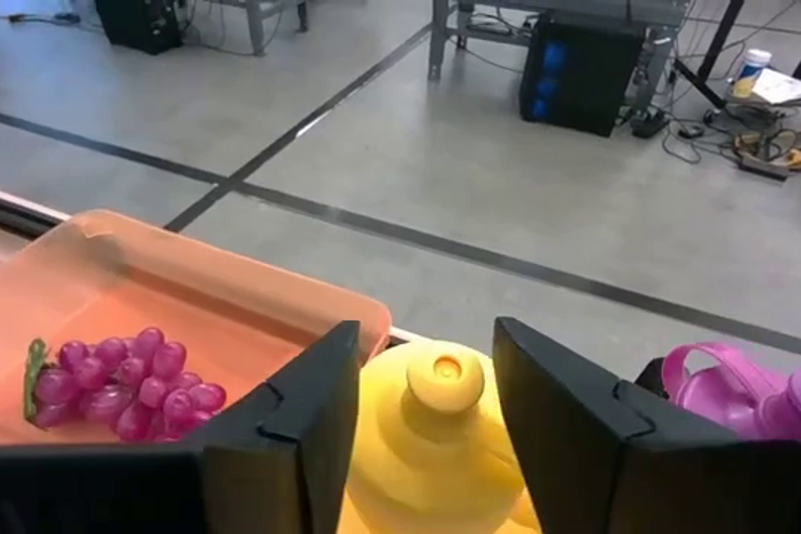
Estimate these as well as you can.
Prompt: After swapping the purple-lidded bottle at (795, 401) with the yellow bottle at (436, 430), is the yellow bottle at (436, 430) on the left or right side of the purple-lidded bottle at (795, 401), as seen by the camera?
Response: right

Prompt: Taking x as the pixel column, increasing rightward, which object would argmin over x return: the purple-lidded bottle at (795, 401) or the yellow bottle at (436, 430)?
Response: the yellow bottle

